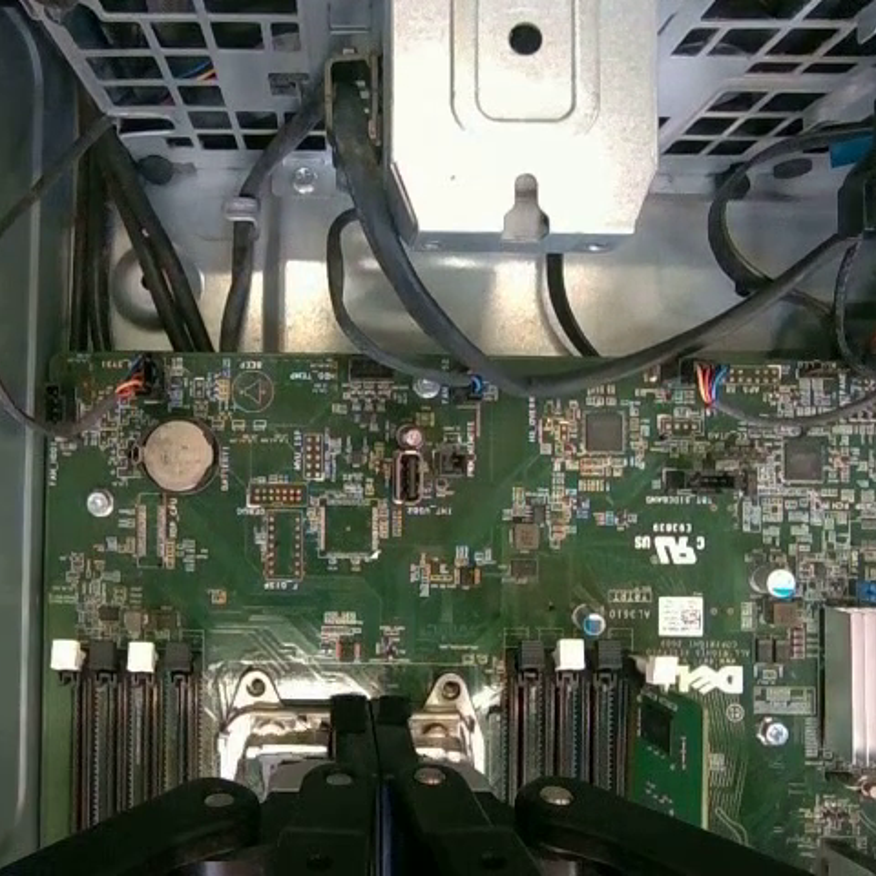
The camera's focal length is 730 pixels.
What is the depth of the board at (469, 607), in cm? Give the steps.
Actual size ≈ 22.5 cm
Edge pixels: (45, 594), (822, 619)
Size in the image = √((822 - 45)² + (619 - 594)²) = 777 px
Depth = focal length × actual size / size in the image = 730 × 22.5 / 777 = 21.1 cm
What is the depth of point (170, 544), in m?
0.210
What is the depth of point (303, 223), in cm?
22.7
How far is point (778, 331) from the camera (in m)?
0.222
